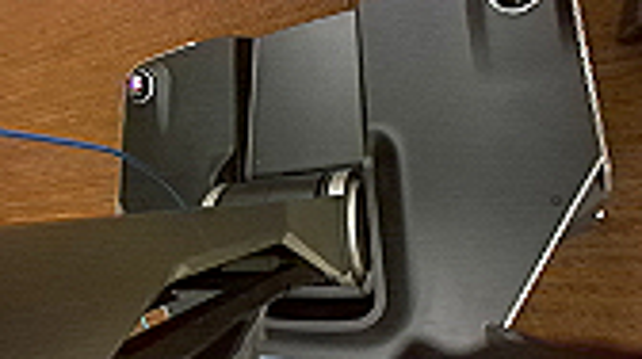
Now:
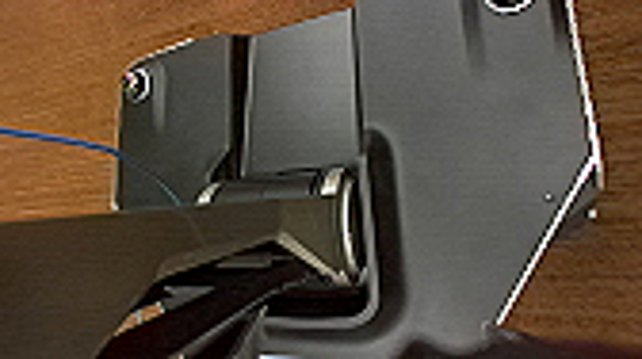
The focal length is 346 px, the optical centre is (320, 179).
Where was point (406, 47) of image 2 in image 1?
[411, 48]
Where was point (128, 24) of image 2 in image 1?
[131, 27]
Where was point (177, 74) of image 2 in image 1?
[181, 76]
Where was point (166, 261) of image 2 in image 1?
[175, 265]
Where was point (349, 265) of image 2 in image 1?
[356, 269]
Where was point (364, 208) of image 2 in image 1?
[371, 210]
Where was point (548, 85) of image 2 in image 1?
[555, 86]
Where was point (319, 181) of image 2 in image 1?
[326, 181]
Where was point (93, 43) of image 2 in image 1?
[97, 46]
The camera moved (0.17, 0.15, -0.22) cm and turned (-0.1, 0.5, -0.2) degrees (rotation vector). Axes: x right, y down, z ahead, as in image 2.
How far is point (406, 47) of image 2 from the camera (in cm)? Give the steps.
Same point in image 1: (411, 48)
Lens distortion: small
Corrected for the turn = (411, 48) rotated by (0.1, -0.5, 0.2) degrees = (408, 48)
Parallax in x = 408 - 406 = 2 px, too small to triangulate
Estimated depth ≈ 41.1 cm
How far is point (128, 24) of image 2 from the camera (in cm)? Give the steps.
Same point in image 1: (131, 27)
Lens distortion: small
Corrected for the turn = (131, 27) rotated by (0.1, -0.5, 0.2) degrees = (127, 25)
Parallax in x = 127 - 128 = -1 px, too small to triangulate
Estimated depth ≈ 92.7 cm
